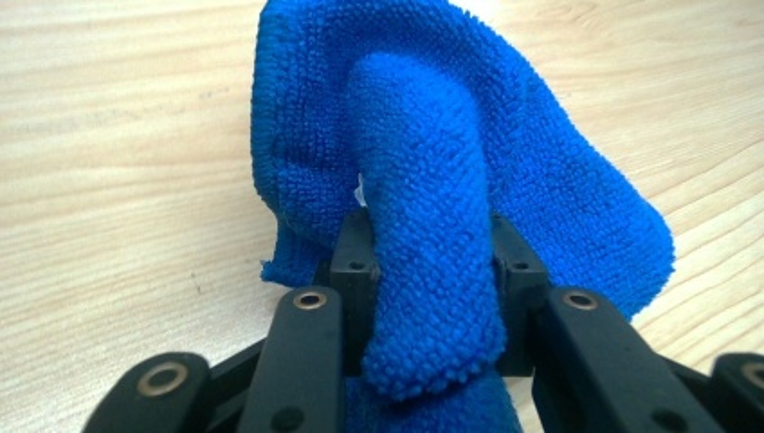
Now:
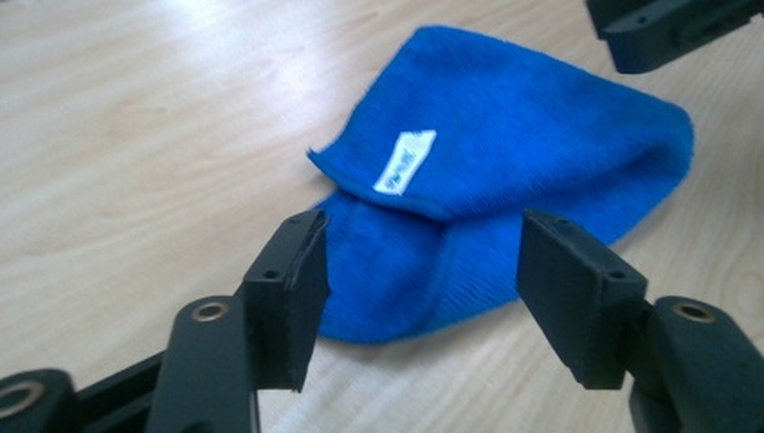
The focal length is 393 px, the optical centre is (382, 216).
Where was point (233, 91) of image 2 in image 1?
[545, 22]
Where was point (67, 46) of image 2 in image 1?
out of view
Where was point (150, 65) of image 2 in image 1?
out of view
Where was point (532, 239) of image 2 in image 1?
on the gripper
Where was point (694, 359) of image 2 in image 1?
on the gripper
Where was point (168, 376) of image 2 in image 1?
on the gripper
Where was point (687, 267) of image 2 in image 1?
out of view
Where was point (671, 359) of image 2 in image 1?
on the gripper
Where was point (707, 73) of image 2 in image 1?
out of view
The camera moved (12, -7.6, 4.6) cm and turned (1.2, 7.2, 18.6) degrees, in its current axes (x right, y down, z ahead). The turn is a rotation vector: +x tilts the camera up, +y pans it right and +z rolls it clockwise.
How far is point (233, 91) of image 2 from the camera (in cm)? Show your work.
Match in image 1: (545, 22)
Lens distortion: small
Without the rotation = (545, 22) rotated by (-1.2, -7.2, -18.6) degrees = (424, 6)
Disparity in x = 424 − 233 = 191 px
Pixels from centre = 424 − 382 = 42 px
Depth = (focal length × move right − pixels from centre × move ahead) ÷ disparity = (393 × 12 − 42 × 4.6) ÷ 191 = (4716 − 193.2) ÷ 191 = 4522.8 ÷ 191 = 23.7 cm
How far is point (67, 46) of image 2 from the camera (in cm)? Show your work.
Match in image 1: out of view, so can't triangulate
Estimated depth ≈ 25.3 cm
